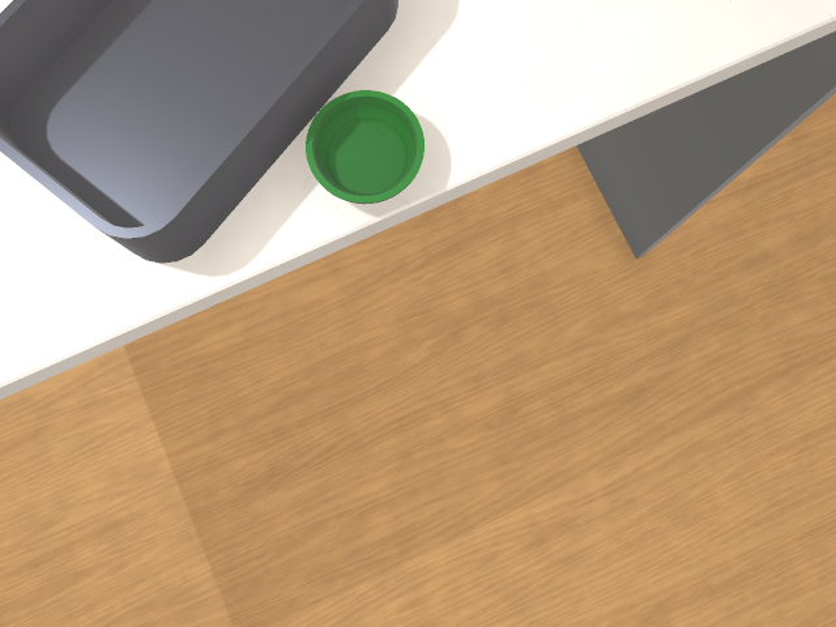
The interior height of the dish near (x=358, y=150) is 2 cm.
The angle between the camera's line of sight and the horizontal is 80 degrees.
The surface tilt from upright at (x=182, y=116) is 90 degrees.
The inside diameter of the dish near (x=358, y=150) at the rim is 7 cm.
